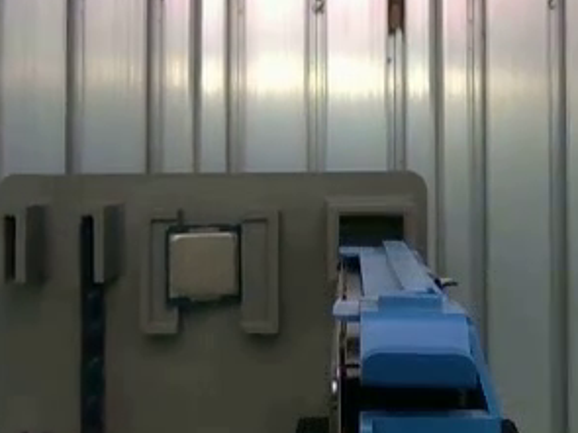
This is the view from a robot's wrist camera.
- Report the depth value at the fixture plate seen at (61, 361). Measure in centimetres.
- 38.8 centimetres.
- Report the depth value at the point at (524, 204). Measure in centimetres.
- 37.8 centimetres.
- Report the depth value at the point at (347, 212). Measure in centimetres.
- 34.2 centimetres.
- Report the depth value at the small square silver chip seen at (200, 259). Measure in centimetres.
- 37.2 centimetres.
- Report the depth value at the point at (238, 243). Measure in centimetres.
- 37.5 centimetres.
- Report the depth value at the point at (516, 93). Measure in centimetres.
- 37.6 centimetres.
- What's the camera's distance to the point at (486, 59)? Measure in centimetres.
- 37.7 centimetres.
- What's the camera's distance to the point at (304, 279)? Measure in centimetres.
- 37.6 centimetres.
